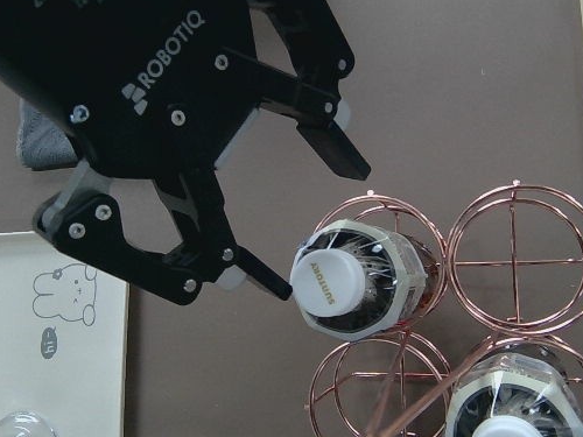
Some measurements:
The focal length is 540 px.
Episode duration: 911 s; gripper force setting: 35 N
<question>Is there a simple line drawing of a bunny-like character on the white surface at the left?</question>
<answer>Yes, a simple bunny-like character is drawn there.</answer>
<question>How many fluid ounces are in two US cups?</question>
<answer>There are 16 US fluid ounces in two US cups.</answer>
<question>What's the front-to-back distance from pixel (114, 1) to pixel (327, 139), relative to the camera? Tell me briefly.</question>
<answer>The depth gap between pixel (114, 1) and the farther pixel (327, 139) is 6.9 cm.</answer>
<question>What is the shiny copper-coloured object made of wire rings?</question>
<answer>A wire rack</answer>
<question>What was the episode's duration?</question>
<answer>911 s</answer>
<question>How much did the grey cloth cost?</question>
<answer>The photo can't show what the cloth cost.</answer>
